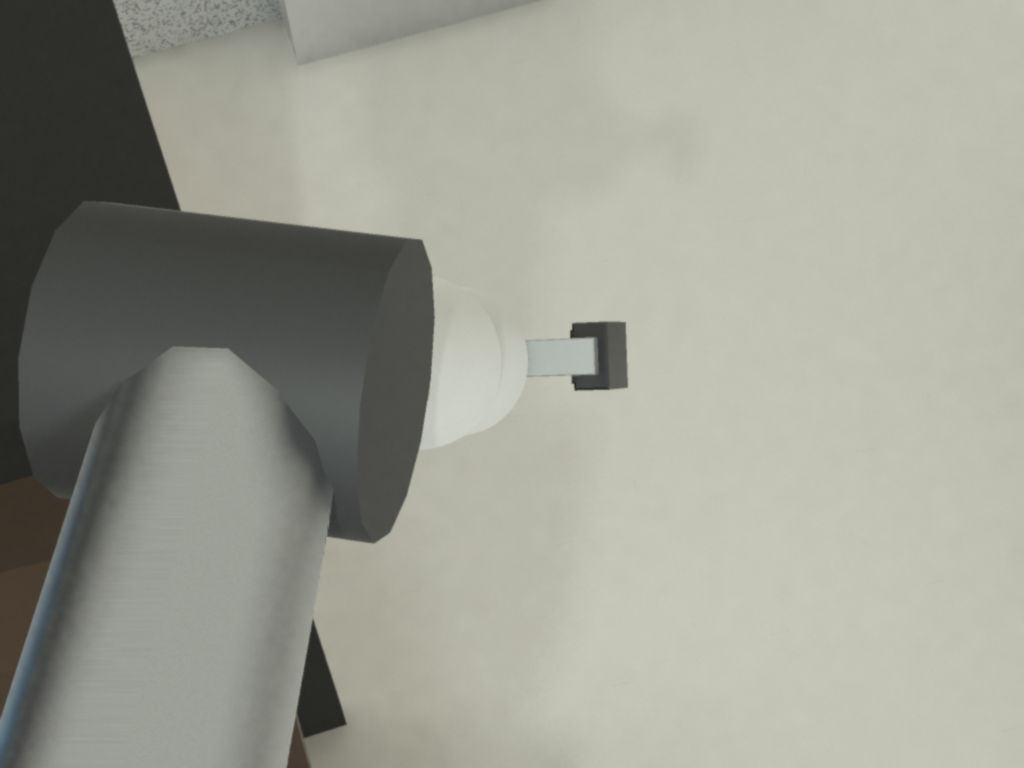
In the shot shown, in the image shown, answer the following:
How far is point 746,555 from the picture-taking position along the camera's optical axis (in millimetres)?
1823

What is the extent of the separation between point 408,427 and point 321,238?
70 mm

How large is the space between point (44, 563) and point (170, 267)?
1.358 ft

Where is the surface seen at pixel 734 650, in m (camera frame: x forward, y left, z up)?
(1.764, -0.218, -0.261)

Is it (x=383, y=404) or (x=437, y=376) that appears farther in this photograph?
(x=437, y=376)

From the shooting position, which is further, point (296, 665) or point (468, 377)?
point (468, 377)

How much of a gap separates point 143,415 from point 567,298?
1550mm

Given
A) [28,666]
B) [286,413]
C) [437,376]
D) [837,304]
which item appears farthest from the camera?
[837,304]

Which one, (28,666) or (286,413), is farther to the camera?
(286,413)

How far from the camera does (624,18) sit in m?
2.260

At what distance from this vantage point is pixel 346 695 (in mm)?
1761

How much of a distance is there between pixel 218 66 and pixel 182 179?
0.186m

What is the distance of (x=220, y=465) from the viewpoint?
0.466m

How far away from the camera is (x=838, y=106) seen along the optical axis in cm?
215.7

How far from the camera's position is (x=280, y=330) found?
19.45 inches

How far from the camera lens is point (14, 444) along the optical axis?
1.237 metres

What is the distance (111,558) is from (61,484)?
0.093 m

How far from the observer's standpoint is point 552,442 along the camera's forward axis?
191.2 cm

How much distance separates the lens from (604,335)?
0.704m

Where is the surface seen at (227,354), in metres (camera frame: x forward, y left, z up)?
(0.494, 0.078, 0.008)

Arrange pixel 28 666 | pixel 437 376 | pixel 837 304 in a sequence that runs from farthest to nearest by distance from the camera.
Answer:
pixel 837 304
pixel 437 376
pixel 28 666

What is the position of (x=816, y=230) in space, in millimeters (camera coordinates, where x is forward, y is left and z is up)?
(2053, -347, 175)

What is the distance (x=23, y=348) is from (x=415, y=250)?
115 mm
